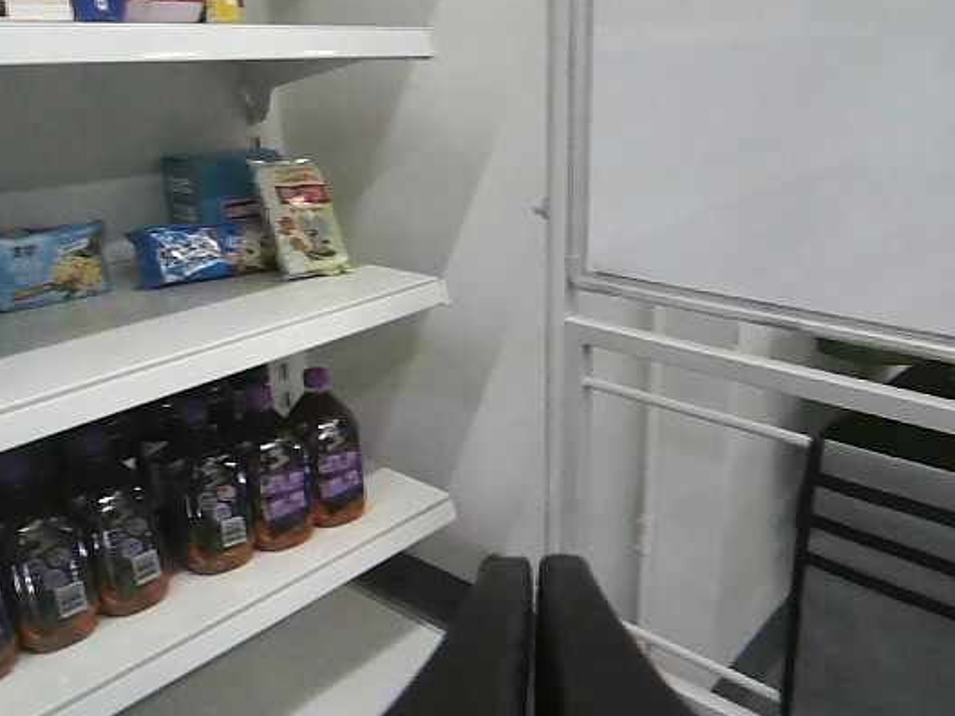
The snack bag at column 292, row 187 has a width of 86 mm.
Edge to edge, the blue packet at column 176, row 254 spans 70 mm.
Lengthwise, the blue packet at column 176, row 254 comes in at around 159 mm.
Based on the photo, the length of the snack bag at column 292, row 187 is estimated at 152 mm.
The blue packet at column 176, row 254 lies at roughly 1093 mm from the camera.
